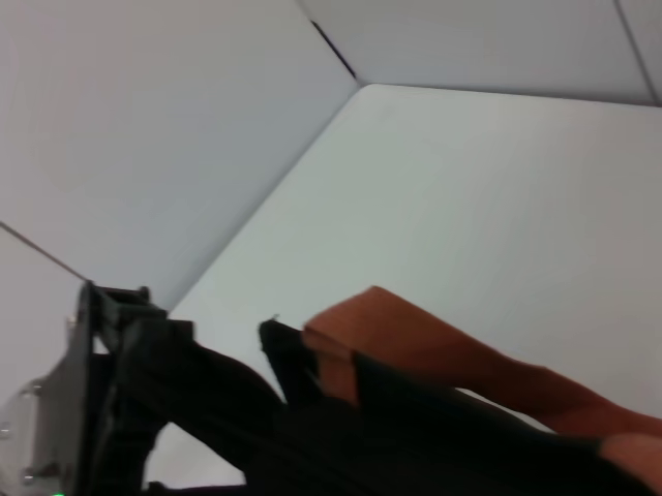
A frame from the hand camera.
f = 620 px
From where this photo was taken, how far away is point column 100, row 188? Answer in millimeters.
Answer:
711 mm
Can you tell me which is farther away, point column 535, row 157 or point column 108, row 62?
Answer:
point column 108, row 62
In terms of distance to the camera, which is greater: point column 198, row 267 or point column 397, row 204?
Answer:
point column 198, row 267
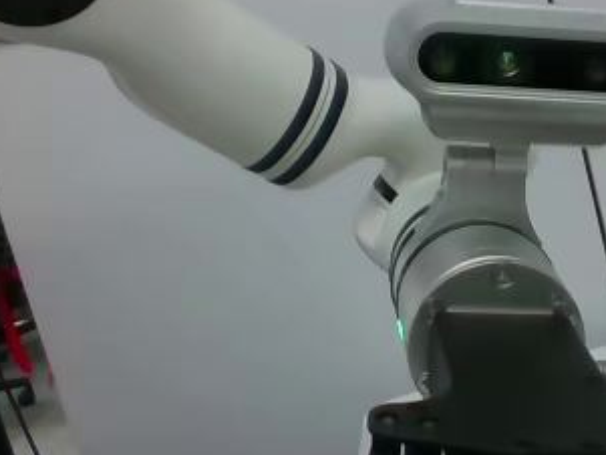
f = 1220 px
From where this photo was taken, how far away is point column 351, row 369? Answer in millimeters.
Answer:
876 mm
Can you tell me which is farther away, point column 178, row 75 or point column 294, row 423?
Answer:
point column 294, row 423
